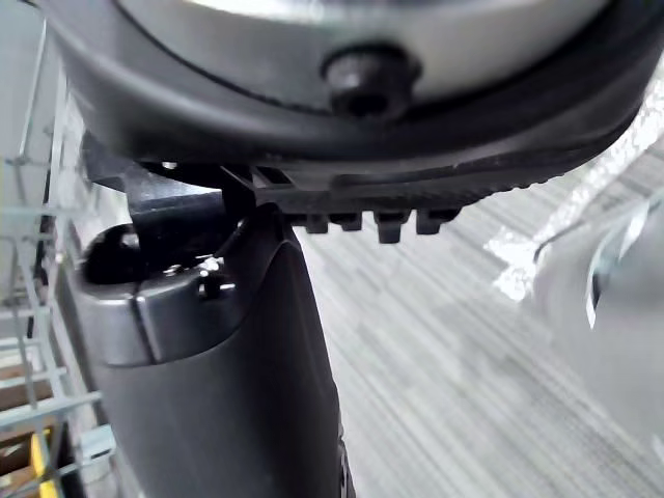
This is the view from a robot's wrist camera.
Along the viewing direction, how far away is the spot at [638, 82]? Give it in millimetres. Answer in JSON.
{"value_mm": 51}
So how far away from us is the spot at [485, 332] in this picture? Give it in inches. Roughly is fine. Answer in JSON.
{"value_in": 26}
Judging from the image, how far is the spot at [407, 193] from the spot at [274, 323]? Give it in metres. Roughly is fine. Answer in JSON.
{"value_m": 0.05}
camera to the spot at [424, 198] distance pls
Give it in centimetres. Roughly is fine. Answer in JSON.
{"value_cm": 8}
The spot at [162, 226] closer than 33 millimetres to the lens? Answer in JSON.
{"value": false}
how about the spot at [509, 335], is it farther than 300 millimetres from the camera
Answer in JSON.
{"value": true}
